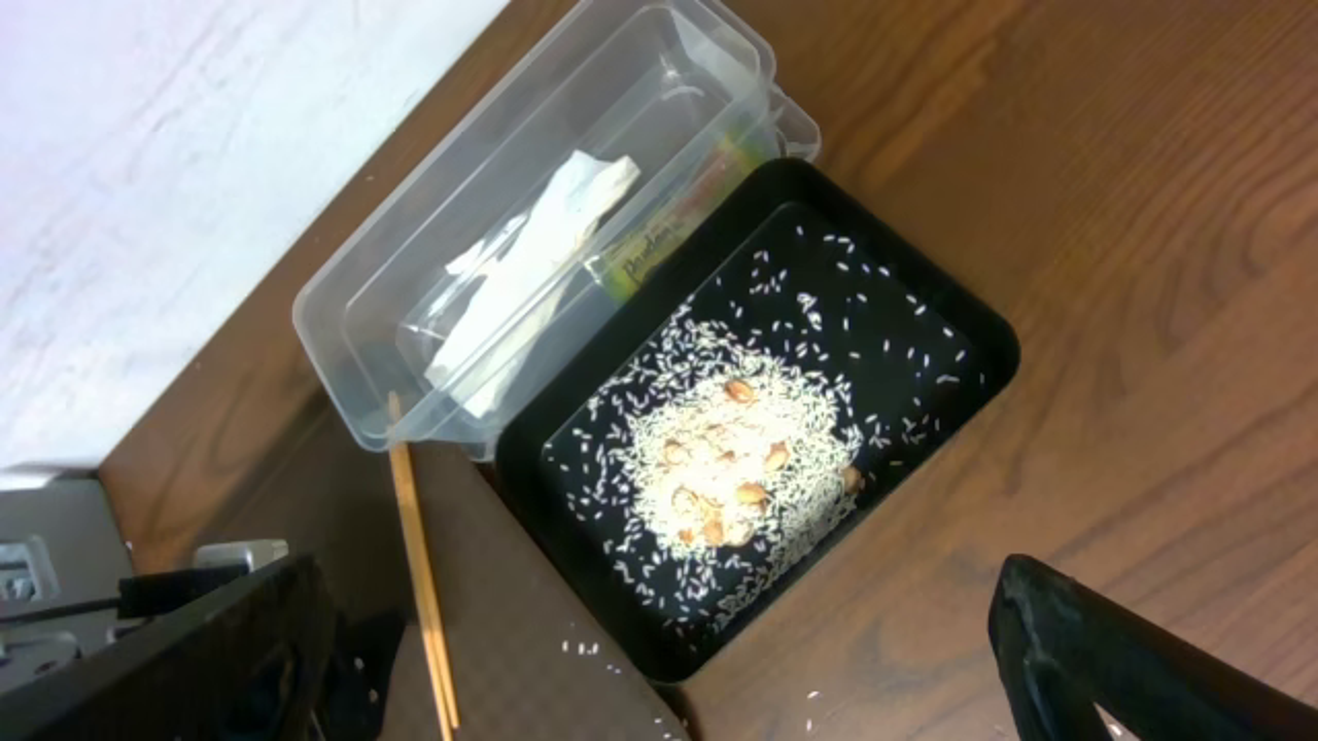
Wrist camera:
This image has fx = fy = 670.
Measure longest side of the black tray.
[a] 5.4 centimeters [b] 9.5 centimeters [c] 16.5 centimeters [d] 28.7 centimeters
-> d
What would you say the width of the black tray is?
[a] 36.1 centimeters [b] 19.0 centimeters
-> b
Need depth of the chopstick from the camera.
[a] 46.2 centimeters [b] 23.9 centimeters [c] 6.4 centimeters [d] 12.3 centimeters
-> a
